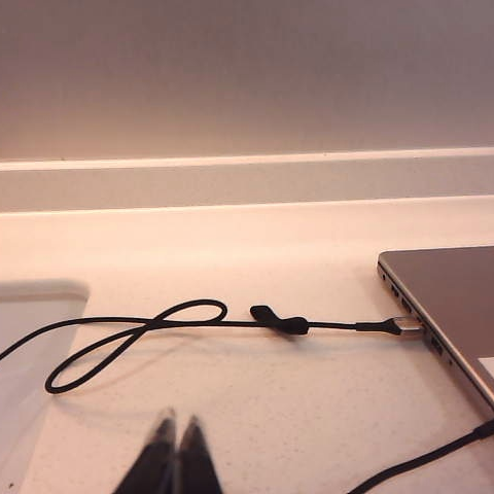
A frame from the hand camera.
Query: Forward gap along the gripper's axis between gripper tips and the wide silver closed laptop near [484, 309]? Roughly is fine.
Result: 0.18 m
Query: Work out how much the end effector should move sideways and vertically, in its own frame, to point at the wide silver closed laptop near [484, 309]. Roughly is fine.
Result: right by 0.17 m, down by 0.10 m
